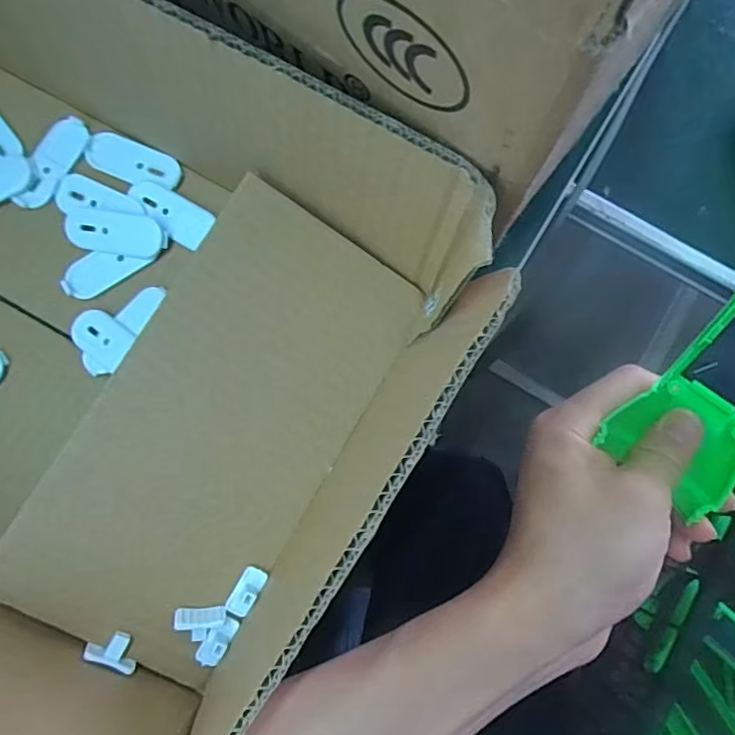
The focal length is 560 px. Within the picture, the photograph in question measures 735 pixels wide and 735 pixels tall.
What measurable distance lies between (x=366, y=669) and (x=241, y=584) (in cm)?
6.1

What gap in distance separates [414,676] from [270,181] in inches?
8.10

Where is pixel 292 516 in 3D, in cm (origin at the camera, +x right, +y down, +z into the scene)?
(-3.2, 6.4, 24.1)

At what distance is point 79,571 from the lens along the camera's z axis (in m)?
0.22

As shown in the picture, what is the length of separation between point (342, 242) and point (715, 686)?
0.60 meters

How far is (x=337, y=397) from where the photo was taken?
9.72 inches

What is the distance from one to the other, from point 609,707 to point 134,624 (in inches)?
19.74

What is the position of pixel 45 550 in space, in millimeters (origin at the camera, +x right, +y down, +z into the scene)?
(-123, 70, 213)

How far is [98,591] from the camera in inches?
8.65

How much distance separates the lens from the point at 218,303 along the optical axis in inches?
9.25

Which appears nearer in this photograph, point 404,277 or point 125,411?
point 125,411

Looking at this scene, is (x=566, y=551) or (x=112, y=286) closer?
(x=566, y=551)

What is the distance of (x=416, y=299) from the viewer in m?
0.26

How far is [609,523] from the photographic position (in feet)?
0.66

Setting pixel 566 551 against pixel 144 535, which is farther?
pixel 144 535

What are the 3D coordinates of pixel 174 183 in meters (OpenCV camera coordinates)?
(-0.093, -0.089, 0.270)

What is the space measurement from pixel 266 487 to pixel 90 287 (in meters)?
0.13

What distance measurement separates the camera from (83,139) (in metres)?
0.28

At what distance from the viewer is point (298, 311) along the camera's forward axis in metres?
0.24

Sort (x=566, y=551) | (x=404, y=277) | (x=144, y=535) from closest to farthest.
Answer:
(x=566, y=551) → (x=144, y=535) → (x=404, y=277)

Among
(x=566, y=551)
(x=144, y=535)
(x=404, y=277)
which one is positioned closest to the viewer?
(x=566, y=551)

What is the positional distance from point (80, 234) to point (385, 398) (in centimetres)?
16.4

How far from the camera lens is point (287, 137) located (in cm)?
24.1
